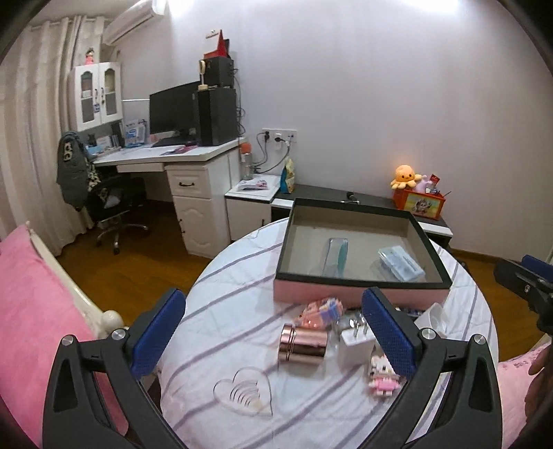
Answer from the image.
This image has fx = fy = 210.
Input: Tell me the distance between the white charger plug near (358, 344) and the packet near (401, 264). Report lengths in mm. Roughly is fine.
Output: 181 millimeters
Input: Estimate the distance between the camera and the round tabletop near (221, 276). Report lengths in mm. Roughly is fine.
Output: 342 millimeters
Input: Looking from the camera, how much further away is pixel (271, 286) than the white charger plug near (358, 344) (mm)? Roughly is fine.
Output: 131 millimeters
Input: Depth of the packet near (401, 264) minus depth of the rose-gold tin near (303, 344) (mm)? Roughly is fine.
Output: 103 millimeters
Input: What's the depth of pixel (400, 150) in this frame (mm)? Roughly is fine.
Output: 1178 millimeters
